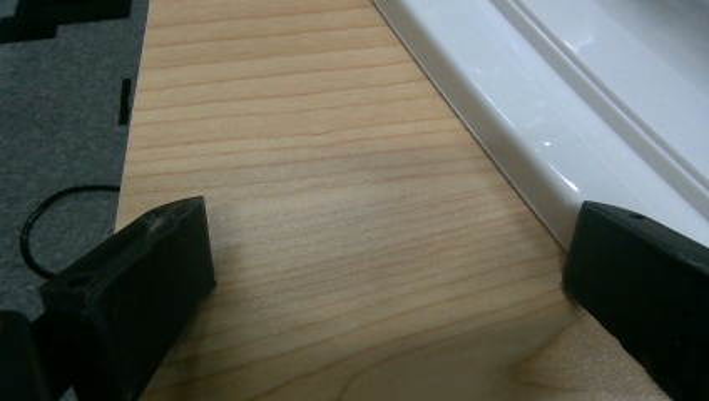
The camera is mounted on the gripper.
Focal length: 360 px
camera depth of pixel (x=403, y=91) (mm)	123
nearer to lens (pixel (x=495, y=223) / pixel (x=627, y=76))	pixel (x=495, y=223)
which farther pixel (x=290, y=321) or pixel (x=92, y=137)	pixel (x=92, y=137)
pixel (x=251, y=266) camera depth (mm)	97
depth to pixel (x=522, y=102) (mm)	110
